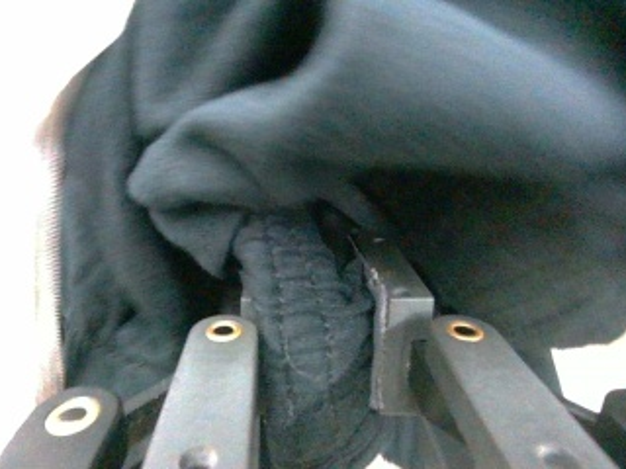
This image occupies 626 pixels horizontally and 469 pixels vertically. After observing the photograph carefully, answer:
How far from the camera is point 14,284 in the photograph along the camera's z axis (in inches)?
6.44

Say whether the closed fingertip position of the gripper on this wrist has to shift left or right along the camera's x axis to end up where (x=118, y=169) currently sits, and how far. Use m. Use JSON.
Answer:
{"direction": "left", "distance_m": 0.051}

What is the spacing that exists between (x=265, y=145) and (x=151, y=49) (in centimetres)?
3.6

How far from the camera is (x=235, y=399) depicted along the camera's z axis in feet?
0.197

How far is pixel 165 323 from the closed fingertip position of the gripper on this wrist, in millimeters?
46

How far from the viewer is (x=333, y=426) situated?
8.0cm

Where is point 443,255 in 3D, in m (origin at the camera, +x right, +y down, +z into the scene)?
(0.031, 0.005, 0.104)

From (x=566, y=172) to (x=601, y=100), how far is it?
1.3cm

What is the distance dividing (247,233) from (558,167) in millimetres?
59

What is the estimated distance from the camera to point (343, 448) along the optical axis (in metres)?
0.083

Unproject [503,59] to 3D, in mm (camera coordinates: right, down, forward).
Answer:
(30, -28, 69)

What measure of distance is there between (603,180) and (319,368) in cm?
6.0

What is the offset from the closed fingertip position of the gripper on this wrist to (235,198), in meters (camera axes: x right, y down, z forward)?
(-0.018, -0.015, -0.027)

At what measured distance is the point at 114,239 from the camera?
111 millimetres

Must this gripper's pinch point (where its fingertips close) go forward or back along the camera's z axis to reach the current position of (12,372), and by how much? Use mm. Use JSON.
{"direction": "forward", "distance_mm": 35}

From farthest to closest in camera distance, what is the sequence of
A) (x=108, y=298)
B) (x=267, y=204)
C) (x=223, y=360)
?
1. (x=108, y=298)
2. (x=267, y=204)
3. (x=223, y=360)

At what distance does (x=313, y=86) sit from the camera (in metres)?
0.073

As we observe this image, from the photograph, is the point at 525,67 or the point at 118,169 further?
the point at 118,169

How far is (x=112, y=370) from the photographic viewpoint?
0.117 meters

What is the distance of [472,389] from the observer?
0.062 meters

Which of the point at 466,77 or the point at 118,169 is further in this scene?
the point at 118,169

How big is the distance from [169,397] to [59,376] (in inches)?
4.18

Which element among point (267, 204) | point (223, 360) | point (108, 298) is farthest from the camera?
point (108, 298)

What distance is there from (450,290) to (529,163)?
0.131 ft

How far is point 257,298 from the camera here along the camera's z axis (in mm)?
82

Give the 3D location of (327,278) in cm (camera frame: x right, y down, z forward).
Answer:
(0.3, 0.9, 8.7)
